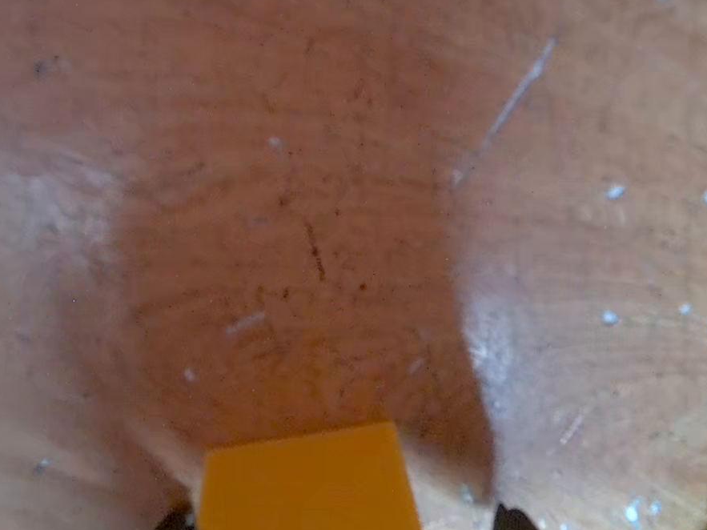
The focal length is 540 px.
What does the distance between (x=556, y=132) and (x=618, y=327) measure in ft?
0.12

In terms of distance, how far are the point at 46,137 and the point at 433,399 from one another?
68mm

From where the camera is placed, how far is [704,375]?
0.10m

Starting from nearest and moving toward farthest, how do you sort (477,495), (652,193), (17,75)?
(17,75) → (652,193) → (477,495)

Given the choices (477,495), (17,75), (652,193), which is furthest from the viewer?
(477,495)

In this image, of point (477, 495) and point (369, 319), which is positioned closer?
point (369, 319)

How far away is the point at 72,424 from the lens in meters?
0.08

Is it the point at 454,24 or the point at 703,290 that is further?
the point at 703,290

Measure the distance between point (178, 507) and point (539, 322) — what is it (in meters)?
0.07

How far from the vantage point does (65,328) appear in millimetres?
75

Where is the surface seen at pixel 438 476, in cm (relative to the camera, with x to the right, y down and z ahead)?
(1.5, 3.5, 10.0)

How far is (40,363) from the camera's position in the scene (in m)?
0.08

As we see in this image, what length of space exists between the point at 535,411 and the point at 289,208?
0.06m

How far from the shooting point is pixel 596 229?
3.19 inches

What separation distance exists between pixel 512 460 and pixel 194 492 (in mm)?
56

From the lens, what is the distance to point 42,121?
0.06 m

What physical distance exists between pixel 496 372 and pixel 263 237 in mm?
45

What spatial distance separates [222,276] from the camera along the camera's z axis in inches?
2.97

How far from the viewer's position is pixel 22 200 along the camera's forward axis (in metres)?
0.07

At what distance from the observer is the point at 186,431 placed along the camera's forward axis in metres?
0.09

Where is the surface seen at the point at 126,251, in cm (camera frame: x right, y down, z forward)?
(-3.1, -0.2, 7.2)

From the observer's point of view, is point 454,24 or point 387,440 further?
point 387,440

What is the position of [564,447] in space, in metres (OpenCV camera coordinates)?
(0.038, 0.031, 0.101)
